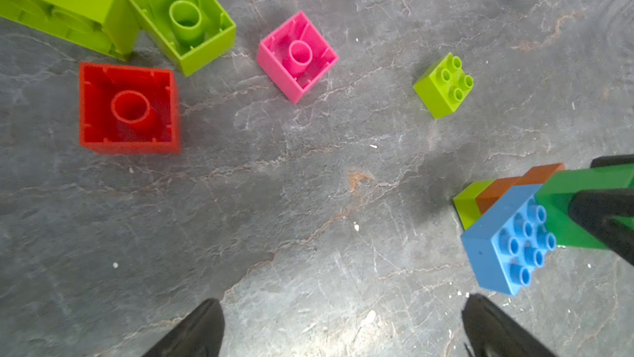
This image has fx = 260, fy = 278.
Q: If the image were displayed upside down on a monitor, which of the pink brick at <297, 57> or the blue brick at <509, 240> would a viewer see further up the screen?
A: The blue brick
Q: With left and right reversed by mistake, which of the pink brick at <297, 57> or the green square lego brick at <443, 86> would be picked as 'the one on the left'?
A: The green square lego brick
Q: Picture this frame reflected across its vertical center line. On which side of the blue brick at <509, 240>, right or left, does the pink brick at <297, 57> land?
A: Right
Q: If a banner gradually covered the image from the bottom up, which of the blue brick at <509, 240> or the green square lego brick at <443, 86> would be hidden first?
A: The blue brick
